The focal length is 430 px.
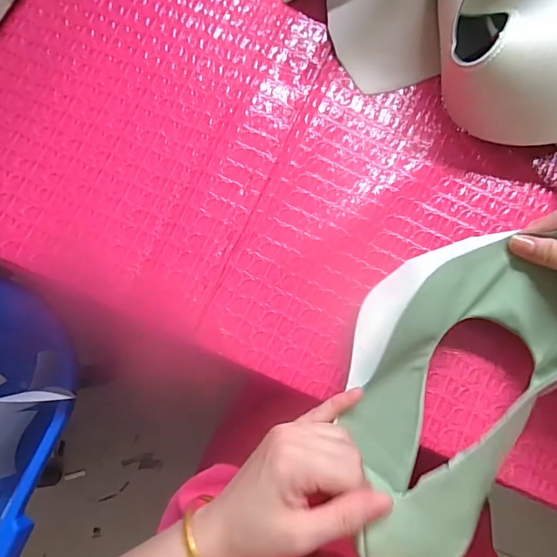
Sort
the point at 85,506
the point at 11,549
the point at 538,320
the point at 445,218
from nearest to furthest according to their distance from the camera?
the point at 538,320, the point at 445,218, the point at 11,549, the point at 85,506

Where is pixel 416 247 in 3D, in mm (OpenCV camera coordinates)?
(111, -25, 340)

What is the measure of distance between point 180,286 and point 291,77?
20.4cm

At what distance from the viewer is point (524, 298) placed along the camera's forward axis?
0.294 m

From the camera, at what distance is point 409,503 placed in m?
0.229

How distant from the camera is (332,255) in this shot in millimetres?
341

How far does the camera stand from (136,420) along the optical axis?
1.113m

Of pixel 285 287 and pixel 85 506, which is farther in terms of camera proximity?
pixel 85 506

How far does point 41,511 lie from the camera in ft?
3.416

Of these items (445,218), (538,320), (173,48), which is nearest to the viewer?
(538,320)

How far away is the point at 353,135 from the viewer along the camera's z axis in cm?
36.3

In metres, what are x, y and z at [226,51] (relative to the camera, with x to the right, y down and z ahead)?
(-0.045, -0.200, 0.384)

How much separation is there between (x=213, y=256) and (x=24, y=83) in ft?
0.756

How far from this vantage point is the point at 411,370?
29.2cm

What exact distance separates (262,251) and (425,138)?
16.7 centimetres

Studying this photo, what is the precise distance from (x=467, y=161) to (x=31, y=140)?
367 mm

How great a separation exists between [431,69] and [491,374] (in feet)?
0.846

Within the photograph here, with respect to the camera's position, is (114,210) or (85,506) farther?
(85,506)

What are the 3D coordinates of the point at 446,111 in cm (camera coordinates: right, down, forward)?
(14.3, -14.1, 35.9)

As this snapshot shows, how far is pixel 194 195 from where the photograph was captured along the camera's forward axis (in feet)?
1.162

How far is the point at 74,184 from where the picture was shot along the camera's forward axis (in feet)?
1.196

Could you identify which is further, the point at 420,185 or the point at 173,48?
the point at 173,48

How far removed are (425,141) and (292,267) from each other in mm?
155
